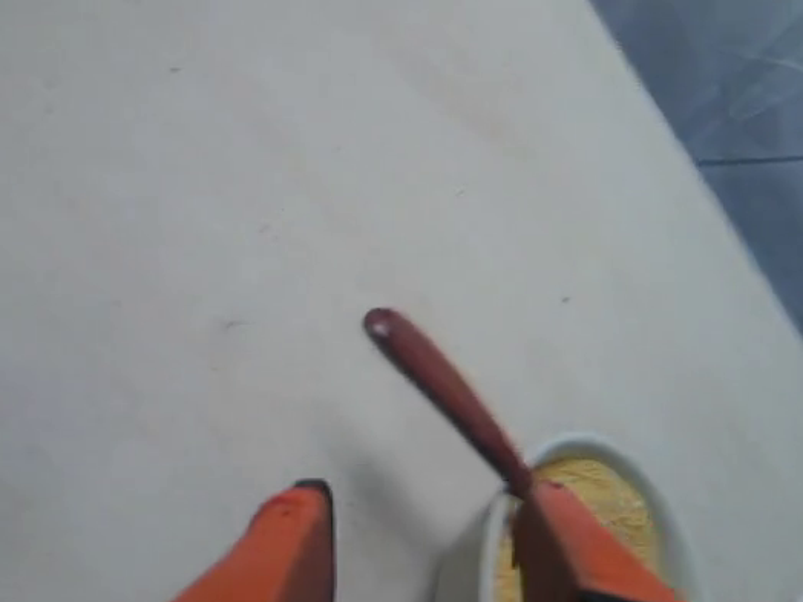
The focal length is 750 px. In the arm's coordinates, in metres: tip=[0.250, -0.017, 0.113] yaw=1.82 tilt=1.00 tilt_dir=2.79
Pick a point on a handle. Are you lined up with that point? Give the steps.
Handle: at (409, 351)
Where the gripper would land if it went straight down: (121, 588)
Offset right in the image ≈ 0.050 m
Offset up in the image ≈ 0.065 m
Image right, in the arm's axes = (cos(yaw), sin(yaw)) = (cos(1.82), sin(1.82)) = (-0.247, 0.969)
Image up, in the arm's axes = (-sin(yaw), cos(yaw)) = (-0.969, -0.247)
Move = offset right × image right + offset up × image up = 0.050 × (-0.247, 0.969) + 0.065 × (-0.969, -0.247) = (-0.075, 0.032) m
New position = tip + move = (0.250, -0.017) + (-0.075, 0.032) = (0.175, 0.015) m
Length of the move = √((-0.075)² + 0.032²) = 0.082 m
Lined up (within 0.02 m)? 0.082 ≥ 0.02, so no
